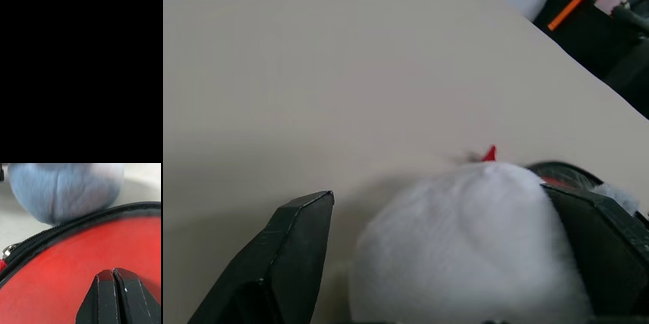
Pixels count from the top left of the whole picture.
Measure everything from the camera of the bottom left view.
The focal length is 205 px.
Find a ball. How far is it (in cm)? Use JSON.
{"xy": [65, 173], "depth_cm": 11.4}
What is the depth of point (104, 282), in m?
0.081
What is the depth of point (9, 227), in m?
0.170
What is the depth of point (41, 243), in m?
0.126
